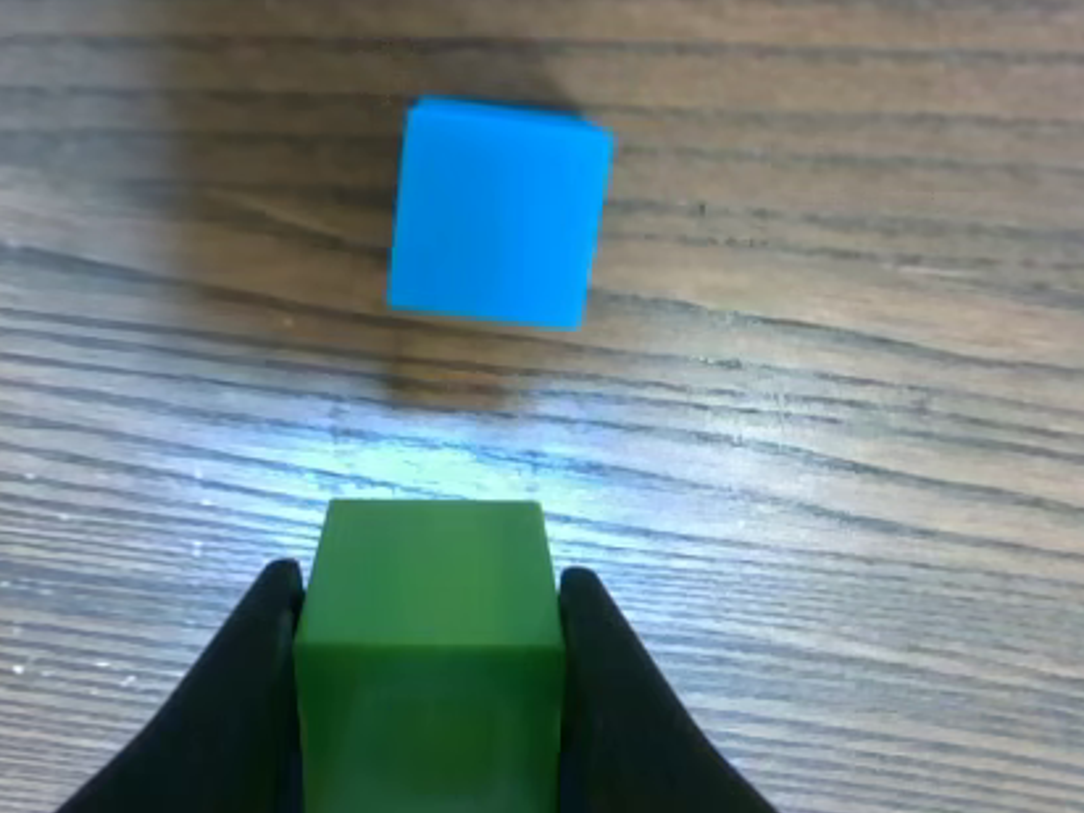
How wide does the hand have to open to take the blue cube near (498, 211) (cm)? 2.6
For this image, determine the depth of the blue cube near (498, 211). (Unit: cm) 10.9
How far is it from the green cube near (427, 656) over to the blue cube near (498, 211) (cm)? 5.6
